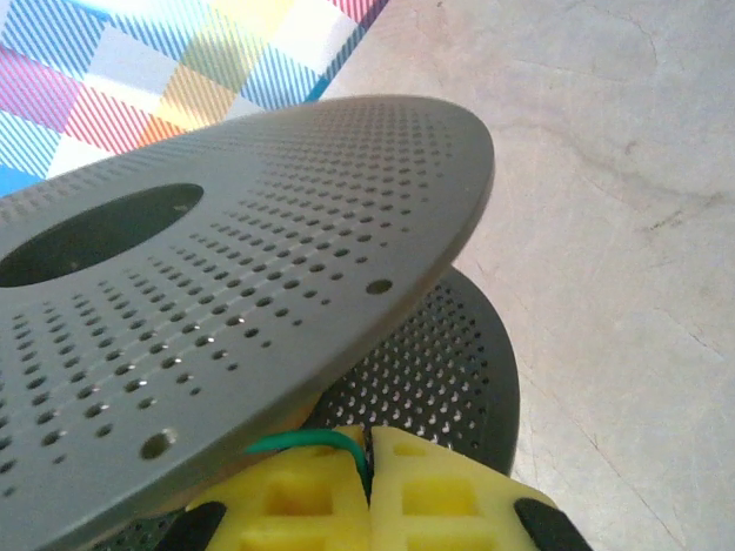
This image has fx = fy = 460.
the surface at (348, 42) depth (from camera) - 649mm
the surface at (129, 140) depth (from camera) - 668mm
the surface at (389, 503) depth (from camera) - 63mm
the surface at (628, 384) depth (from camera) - 259mm
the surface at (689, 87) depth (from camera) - 276mm
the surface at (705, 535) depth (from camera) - 219mm
